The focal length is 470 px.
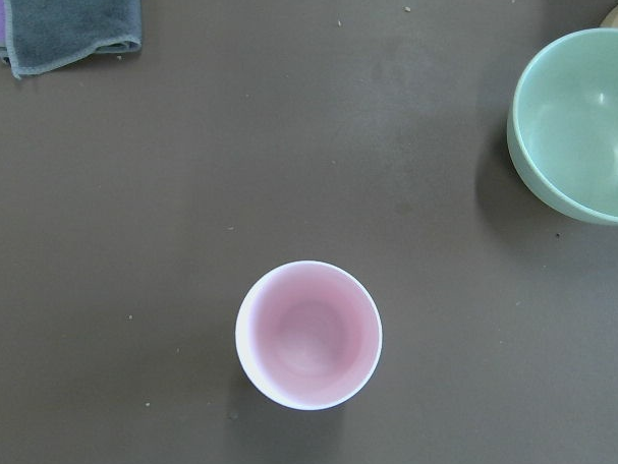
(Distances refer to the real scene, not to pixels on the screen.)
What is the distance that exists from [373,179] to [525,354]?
0.528 feet

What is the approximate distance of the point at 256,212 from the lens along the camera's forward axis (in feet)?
1.146

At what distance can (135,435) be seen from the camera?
0.316 m

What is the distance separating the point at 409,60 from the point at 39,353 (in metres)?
0.352

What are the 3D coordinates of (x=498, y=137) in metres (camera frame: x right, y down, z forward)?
(0.143, -0.071, 0.357)

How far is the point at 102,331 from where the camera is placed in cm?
33.2

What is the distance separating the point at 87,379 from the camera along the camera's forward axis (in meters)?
0.325

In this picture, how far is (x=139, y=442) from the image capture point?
1.033 ft

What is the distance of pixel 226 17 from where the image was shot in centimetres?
38.7

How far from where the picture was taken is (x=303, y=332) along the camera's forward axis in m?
0.327

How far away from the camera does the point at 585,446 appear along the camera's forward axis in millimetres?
307

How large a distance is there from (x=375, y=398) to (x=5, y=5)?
16.78 inches

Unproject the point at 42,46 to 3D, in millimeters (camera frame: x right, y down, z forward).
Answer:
(-215, -150, 377)

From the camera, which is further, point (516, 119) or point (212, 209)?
point (212, 209)

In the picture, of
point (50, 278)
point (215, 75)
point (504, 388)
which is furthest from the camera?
point (215, 75)

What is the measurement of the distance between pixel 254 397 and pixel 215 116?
0.212 meters

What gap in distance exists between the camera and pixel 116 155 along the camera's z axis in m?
0.362

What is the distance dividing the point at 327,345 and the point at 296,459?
0.076 m

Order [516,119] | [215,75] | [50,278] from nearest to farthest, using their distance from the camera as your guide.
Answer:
[516,119]
[50,278]
[215,75]

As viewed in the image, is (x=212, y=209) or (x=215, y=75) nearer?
(x=212, y=209)

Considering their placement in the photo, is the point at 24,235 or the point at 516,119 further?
the point at 24,235

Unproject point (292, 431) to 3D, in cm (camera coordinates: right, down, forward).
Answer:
(-1.1, 13.4, 31.4)

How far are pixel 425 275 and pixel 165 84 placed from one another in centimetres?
25.0
